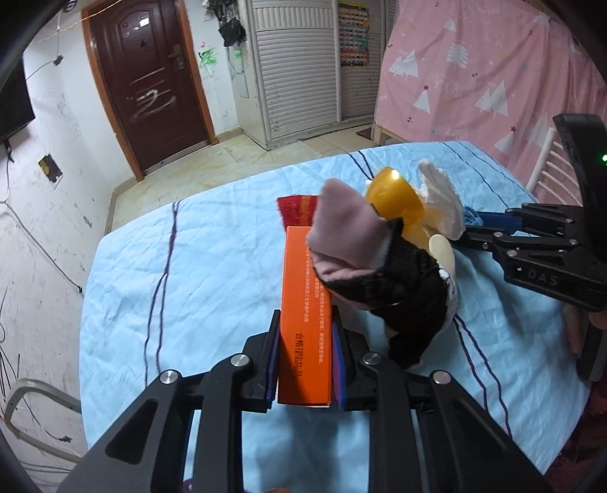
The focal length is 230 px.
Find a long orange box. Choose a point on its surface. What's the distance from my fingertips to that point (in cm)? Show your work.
Where the fingertips would meet: pixel (304, 319), depth ≈ 13.1 cm
Long orange box: pixel (304, 370), depth ≈ 9.4 cm
Forward = object depth - fingertip depth = 9.4 - 13.1 = -3.7 cm
Right of the fingertips ≈ 0.0 cm
Down from the fingertips ≈ 1.4 cm
Distance = sqrt(forward^2 + right^2 + down^2) = sqrt((-3.7)^2 + 0.0^2 + 1.4^2) = 4.0 cm
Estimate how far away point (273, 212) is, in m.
0.20
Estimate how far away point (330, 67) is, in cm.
144.2
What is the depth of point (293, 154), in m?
1.72
